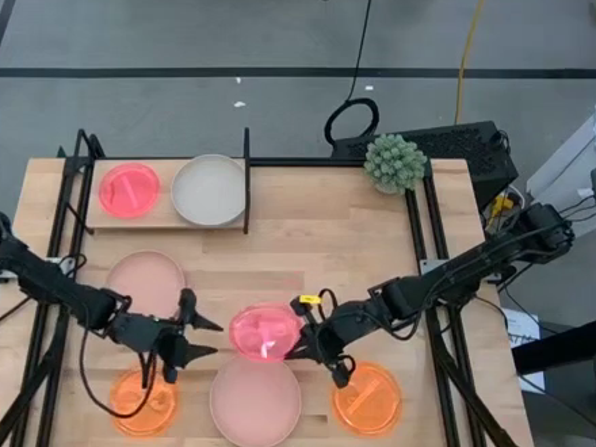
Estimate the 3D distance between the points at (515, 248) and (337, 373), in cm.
35.7
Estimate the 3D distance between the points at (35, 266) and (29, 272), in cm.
1.4
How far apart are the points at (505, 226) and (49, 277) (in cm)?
73.5
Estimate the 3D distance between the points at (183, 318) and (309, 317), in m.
0.240
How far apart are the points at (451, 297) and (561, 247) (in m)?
0.269
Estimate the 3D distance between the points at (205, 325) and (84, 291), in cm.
23.4
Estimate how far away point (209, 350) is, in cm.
86.7
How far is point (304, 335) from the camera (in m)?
0.808
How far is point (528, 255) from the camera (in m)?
0.670
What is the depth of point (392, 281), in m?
0.757
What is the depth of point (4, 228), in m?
0.684
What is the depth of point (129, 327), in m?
0.713
